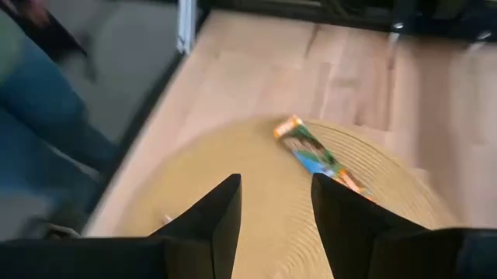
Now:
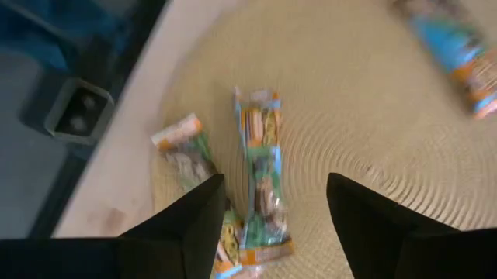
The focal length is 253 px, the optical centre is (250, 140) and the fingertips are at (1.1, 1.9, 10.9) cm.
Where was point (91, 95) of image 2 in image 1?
[57, 233]
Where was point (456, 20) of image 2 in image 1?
[316, 150]
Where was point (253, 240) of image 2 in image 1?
out of view
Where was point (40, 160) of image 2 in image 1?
out of view
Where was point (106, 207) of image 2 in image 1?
out of view
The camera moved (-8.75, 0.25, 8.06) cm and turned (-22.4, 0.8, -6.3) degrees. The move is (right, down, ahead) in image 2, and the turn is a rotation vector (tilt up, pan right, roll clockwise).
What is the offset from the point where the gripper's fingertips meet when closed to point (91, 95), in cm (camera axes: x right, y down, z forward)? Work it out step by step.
Same point in image 1: (57, 233)
Lens distortion: small
Without the rotation = (57, 233) rotated by (22.4, -0.8, 6.3) degrees = (57, 110)
Shift in x = 57 - 91 = -34 px
Pixels from centre = 57 - 250 = -193 px
Depth = (focal length · move right - pixels from centre · move ahead) / shift = (253 · (-8.75) - (-193) · 8.06) / (-34) = (-2213.75 - (-1555.58)) / (-34) = -658.17 / (-34) = 19.4 cm
Right of the camera ≈ -12.4 cm
Down from the camera ≈ -3.5 cm
From the fingertips = (right, down, depth) - fingertips = (-12.4, -3.5, 19.4) - (1.1, 1.9, 10.9) = (-13.5, -5.4, 8.5) cm
Between the fingers? no
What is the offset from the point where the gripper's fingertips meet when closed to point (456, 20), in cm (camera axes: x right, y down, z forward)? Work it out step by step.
Same point in image 1: (316, 150)
Lens distortion: small
Without the rotation = (316, 150) rotated by (22.4, -0.8, 6.3) degrees = (320, 55)
Shift in x = 320 - 456 = -136 px
Pixels from centre = 320 - 250 = 70 px
Depth = (focal length · move right - pixels from centre · move ahead) / shift = (253 · (-8.75) - 70 · 8.06) / (-136) = (-2213.75 - 564.2) / (-136) = -2777.95 / (-136) = 20.4 cm
Right of the camera ≈ 16.8 cm
Down from the camera ≈ -9.8 cm
From the fingertips = (right, down, depth) - fingertips = (16.8, -9.8, 20.4) - (1.1, 1.9, 10.9) = (15.7, -11.7, 9.5) cm
Between the fingers? no
